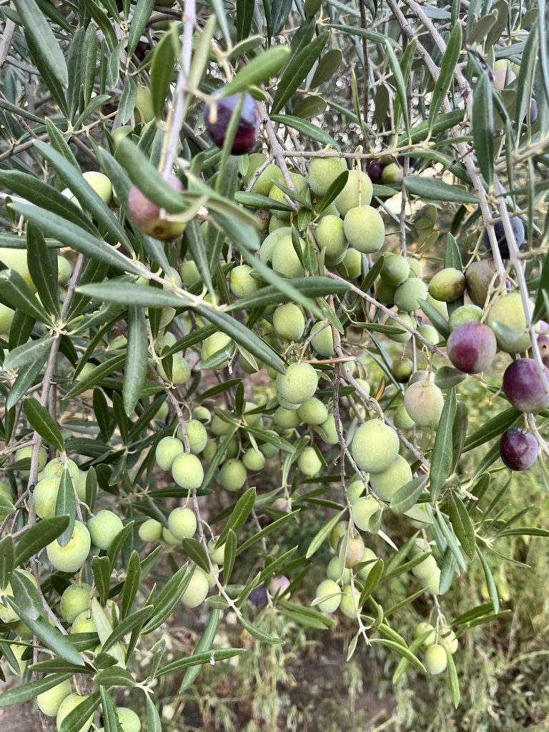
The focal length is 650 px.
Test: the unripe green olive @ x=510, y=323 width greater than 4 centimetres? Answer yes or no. No.
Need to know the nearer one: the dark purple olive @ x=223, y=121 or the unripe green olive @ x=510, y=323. The dark purple olive.
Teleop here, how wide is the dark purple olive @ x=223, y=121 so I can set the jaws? 1.9 centimetres.
